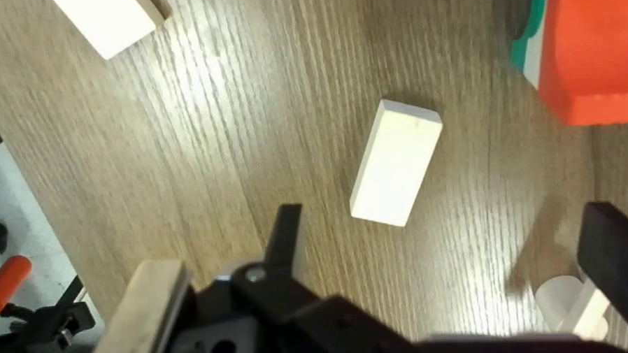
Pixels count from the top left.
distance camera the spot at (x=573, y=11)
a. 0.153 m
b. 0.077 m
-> a
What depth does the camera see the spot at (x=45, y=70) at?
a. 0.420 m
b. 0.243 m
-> b
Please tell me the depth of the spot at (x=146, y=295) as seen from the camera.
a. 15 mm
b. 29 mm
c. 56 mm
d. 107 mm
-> d
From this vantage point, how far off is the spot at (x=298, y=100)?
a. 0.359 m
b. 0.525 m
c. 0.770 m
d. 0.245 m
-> d
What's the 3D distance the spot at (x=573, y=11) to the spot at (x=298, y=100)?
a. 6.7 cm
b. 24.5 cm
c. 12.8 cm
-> c
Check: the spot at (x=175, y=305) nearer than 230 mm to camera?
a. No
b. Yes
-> b
